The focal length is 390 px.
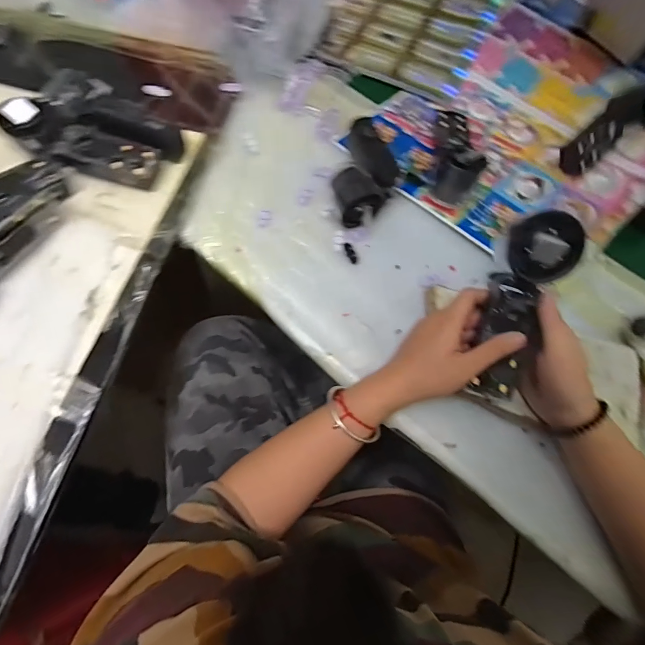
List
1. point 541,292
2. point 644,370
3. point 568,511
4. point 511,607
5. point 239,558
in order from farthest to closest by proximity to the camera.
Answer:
1. point 511,607
2. point 644,370
3. point 568,511
4. point 541,292
5. point 239,558

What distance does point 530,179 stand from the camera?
0.536 m

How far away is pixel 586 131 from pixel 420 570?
60.2 cm

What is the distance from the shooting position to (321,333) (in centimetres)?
41.3

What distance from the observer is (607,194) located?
545 millimetres

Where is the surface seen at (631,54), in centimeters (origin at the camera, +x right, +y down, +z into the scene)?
(47.9, -41.6, 60.0)

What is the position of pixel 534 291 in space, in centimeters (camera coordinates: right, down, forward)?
(17.8, -2.6, 32.4)

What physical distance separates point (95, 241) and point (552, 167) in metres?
0.604

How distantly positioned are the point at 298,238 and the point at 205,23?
367 mm

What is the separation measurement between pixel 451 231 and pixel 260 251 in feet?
0.761

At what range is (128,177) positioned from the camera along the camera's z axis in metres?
0.439

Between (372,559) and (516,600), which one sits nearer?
(372,559)

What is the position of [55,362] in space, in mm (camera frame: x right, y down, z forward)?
(-253, 38, 367)

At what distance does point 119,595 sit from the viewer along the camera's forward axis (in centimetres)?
26.7

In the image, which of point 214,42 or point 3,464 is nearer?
point 3,464

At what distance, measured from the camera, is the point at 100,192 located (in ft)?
1.477

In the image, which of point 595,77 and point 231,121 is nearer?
point 231,121

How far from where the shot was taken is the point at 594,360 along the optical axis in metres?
0.399

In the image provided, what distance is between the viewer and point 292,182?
1.616ft

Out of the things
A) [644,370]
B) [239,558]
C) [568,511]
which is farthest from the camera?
[644,370]

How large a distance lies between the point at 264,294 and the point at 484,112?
44.3cm

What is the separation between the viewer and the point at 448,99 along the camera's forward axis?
23.39 inches

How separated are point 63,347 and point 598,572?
529 millimetres
